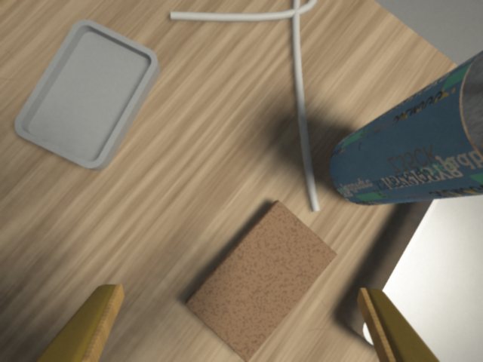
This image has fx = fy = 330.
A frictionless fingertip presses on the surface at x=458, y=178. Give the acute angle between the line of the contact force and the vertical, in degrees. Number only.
90
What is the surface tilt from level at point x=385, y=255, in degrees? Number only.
90
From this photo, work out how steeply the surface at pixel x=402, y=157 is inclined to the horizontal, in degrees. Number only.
90
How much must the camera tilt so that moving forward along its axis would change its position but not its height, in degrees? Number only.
82
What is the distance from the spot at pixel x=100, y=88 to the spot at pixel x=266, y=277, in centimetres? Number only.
17.0
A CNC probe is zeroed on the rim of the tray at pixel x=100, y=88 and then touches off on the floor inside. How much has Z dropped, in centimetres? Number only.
0.8
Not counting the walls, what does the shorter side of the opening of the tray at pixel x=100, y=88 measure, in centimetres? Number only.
5.4
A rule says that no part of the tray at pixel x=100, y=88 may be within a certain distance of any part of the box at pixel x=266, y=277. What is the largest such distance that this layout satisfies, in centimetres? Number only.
10.1
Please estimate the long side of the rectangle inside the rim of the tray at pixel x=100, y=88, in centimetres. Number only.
8.3
